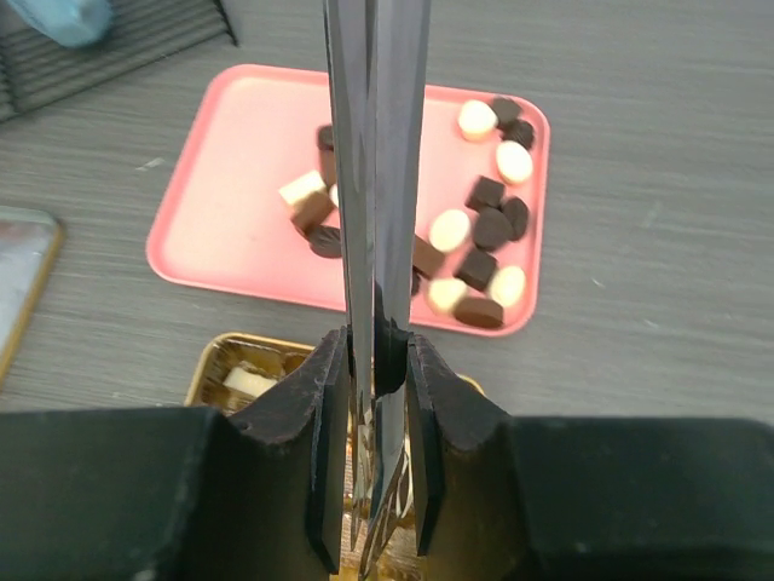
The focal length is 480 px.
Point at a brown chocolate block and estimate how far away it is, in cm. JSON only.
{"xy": [316, 208], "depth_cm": 37.3}
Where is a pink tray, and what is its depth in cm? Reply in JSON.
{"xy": [224, 235], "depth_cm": 38.7}
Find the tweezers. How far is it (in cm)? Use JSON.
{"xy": [371, 53], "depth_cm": 8.6}
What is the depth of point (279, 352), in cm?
30.7
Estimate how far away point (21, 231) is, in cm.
39.6
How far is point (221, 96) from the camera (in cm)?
43.7
